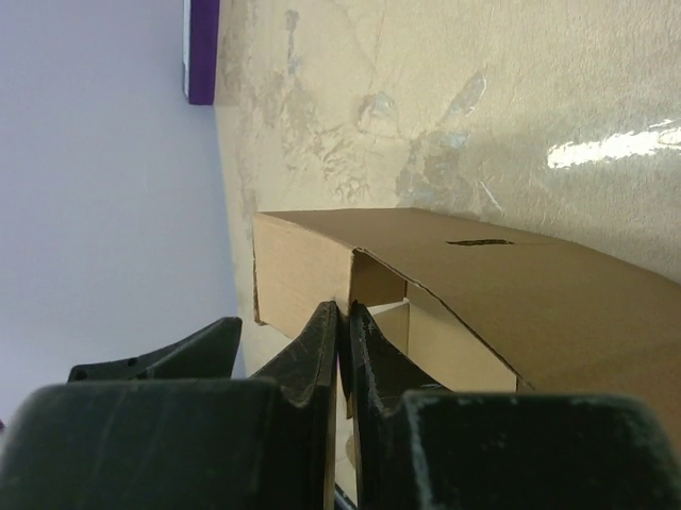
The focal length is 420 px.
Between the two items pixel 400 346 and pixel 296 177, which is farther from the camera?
pixel 296 177

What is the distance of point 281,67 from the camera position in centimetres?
41.1

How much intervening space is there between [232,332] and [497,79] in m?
0.203

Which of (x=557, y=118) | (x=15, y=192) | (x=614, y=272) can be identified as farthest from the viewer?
(x=15, y=192)

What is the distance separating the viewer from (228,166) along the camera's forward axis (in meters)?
0.649

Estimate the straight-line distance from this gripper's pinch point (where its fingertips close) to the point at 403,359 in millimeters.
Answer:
58

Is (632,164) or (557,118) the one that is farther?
(557,118)

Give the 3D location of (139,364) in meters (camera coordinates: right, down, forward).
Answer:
(-0.137, 0.068, 0.272)

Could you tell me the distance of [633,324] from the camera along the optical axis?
4.04 inches

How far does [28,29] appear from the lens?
1.945ft

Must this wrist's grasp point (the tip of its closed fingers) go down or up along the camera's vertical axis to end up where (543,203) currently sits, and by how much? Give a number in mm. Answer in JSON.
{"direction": "up", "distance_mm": 43}

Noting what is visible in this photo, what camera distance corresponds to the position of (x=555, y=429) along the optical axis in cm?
3.2

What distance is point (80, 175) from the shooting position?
631 mm

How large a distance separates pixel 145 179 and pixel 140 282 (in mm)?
167

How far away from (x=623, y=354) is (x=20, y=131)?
2.502 feet

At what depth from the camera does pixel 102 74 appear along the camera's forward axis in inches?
25.10

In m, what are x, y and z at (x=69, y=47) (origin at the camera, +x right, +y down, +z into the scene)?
(-0.416, -0.320, 0.616)

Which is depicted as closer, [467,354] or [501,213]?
[501,213]

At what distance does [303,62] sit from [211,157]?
0.401 meters

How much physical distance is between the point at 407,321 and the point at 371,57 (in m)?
0.175

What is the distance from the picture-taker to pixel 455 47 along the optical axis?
0.689 ft

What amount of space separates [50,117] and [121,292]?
28.0 cm

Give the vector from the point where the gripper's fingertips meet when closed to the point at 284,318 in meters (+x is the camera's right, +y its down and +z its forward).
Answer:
(-0.026, 0.006, 0.029)

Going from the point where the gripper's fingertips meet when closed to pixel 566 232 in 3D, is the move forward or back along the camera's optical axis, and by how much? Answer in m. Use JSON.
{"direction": "forward", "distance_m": 0.021}

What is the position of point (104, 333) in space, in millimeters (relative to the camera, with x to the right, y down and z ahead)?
(-387, 114, 658)

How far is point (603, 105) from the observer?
0.497ft

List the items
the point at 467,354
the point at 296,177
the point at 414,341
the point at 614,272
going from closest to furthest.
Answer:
the point at 614,272 → the point at 467,354 → the point at 414,341 → the point at 296,177
